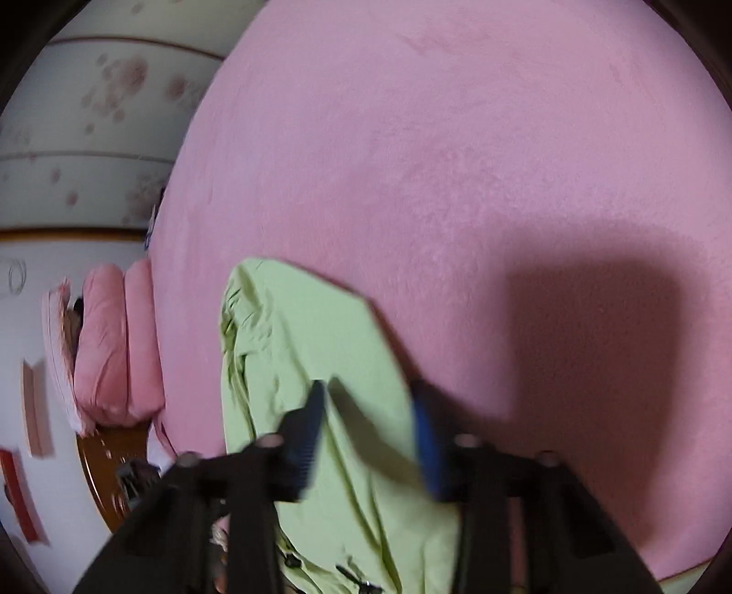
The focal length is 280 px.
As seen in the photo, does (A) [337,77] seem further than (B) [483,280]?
Yes

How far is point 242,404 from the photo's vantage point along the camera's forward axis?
20.4 centimetres

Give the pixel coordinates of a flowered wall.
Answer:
[92,114]

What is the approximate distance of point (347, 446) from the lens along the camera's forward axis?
12.8 centimetres

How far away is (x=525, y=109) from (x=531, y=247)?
5.9 centimetres

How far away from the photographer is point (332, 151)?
0.486 feet

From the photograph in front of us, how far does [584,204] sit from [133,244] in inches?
89.99

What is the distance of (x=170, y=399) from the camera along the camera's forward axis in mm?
649

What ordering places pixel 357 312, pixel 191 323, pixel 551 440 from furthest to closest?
pixel 191 323, pixel 357 312, pixel 551 440

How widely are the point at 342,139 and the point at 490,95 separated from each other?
89 millimetres

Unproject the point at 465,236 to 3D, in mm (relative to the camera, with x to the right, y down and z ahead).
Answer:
(37, -29, 99)

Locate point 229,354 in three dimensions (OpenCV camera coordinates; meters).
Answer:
(-0.114, 0.034, 0.213)

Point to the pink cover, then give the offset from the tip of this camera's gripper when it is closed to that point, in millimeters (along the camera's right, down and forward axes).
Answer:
(458, 160), offset (36, -99, -31)

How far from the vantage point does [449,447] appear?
73mm

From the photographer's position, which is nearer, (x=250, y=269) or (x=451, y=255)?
(x=451, y=255)

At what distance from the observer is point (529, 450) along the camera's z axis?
81 mm

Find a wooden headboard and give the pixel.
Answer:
(105,466)

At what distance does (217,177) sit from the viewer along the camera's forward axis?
1.004 feet

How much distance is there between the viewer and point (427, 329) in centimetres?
11.0

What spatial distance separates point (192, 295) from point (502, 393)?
0.432 m
